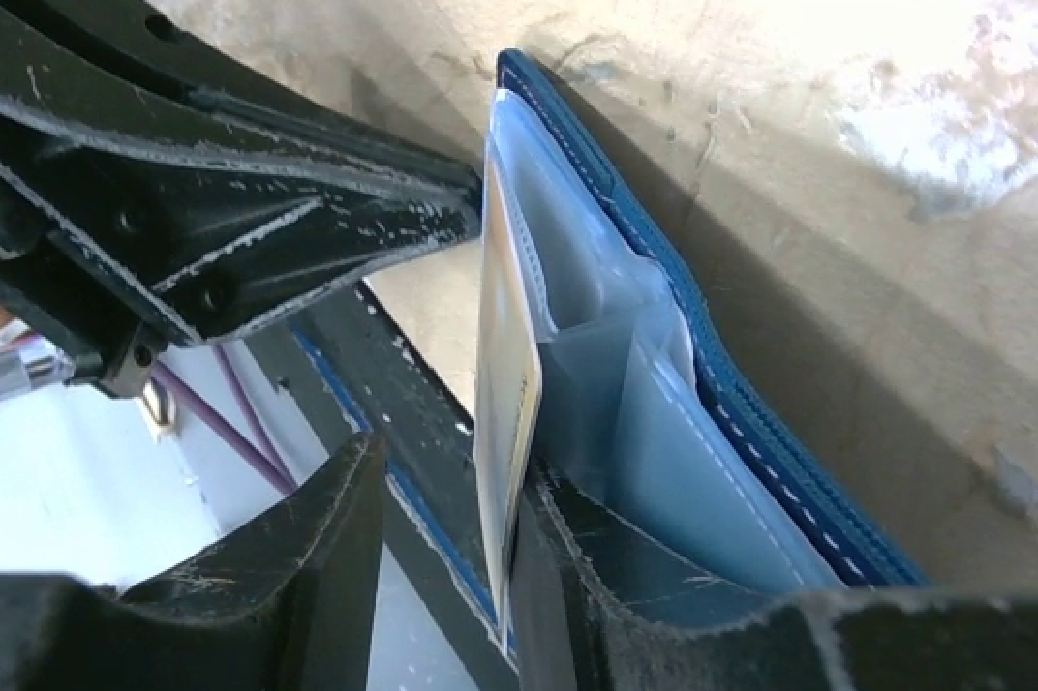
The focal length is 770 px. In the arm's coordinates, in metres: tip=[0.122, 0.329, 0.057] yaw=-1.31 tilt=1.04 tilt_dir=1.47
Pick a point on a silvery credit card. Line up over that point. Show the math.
Silvery credit card: at (510, 368)
Spot straight below the gripper: (612, 377)
Gap right in the image ≈ 0.006 m, ignoring height (the point only appears left of the landing spot because of the viewpoint)
Gap up in the image ≈ 0.017 m
Image right, in the arm's axes = (cos(yaw), sin(yaw)) = (cos(-1.31), sin(-1.31)) = (0.258, -0.966)
Image up, in the arm's axes = (-sin(yaw), cos(yaw)) = (0.966, 0.258)
Move = gap right × image right + gap up × image up = 0.006 × (0.258, -0.966) + 0.017 × (0.966, 0.258) = (0.018, -0.001) m
Goal = tip + move = (0.122, 0.329) + (0.018, -0.001) = (0.140, 0.328) m
Distance to move = √(0.018² + (-0.001)²) = 0.018 m
Lined up already (within 0.02 m)? 0.018 < 0.02, so yes
